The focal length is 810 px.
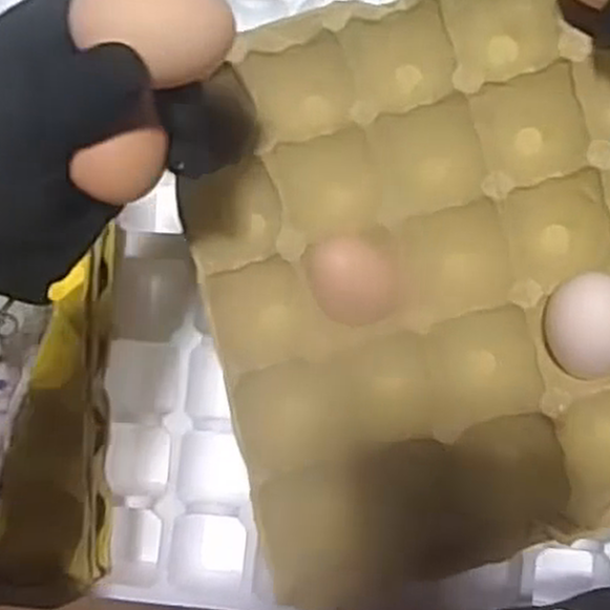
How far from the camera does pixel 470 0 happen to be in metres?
0.388

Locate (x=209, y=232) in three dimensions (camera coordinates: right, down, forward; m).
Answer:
(-0.046, -0.035, 0.413)

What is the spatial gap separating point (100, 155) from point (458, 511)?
216 mm

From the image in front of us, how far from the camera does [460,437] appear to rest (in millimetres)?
361

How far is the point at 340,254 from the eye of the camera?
371 mm

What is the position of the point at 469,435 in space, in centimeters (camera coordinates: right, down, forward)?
(7.5, 5.9, 36.1)

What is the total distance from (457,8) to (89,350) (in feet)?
0.982

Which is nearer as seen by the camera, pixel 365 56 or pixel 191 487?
pixel 365 56

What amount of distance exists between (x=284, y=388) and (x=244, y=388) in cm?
1.9

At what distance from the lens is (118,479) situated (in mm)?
618

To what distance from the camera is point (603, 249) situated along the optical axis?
1.279 ft

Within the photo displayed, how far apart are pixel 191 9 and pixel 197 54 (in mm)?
14

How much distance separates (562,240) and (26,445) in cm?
35.4

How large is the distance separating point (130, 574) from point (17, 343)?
34.6cm

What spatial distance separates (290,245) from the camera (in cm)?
38.2

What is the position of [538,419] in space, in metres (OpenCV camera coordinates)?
(0.106, 0.052, 0.359)

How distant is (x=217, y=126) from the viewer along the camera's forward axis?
0.419 m

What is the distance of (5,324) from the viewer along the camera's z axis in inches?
12.46

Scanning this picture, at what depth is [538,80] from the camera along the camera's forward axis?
14.98 inches
